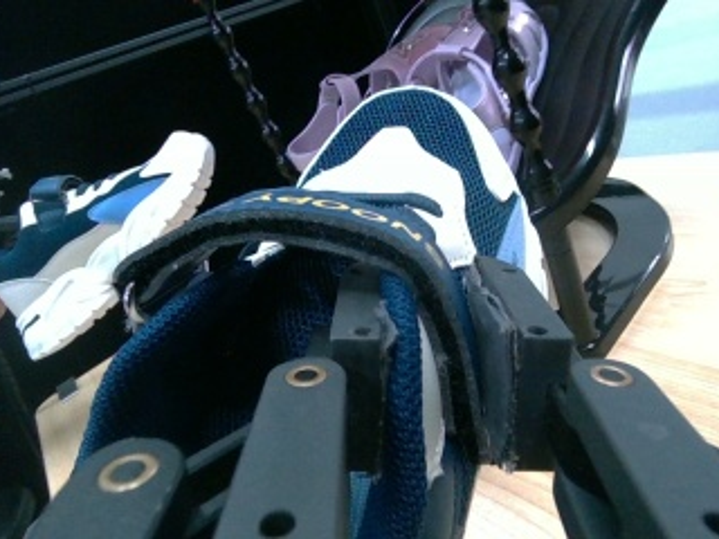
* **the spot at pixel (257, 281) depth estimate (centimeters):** 11.8
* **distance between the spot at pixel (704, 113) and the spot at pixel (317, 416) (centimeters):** 182.6
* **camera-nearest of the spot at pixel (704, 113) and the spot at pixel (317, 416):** spot at pixel (317, 416)
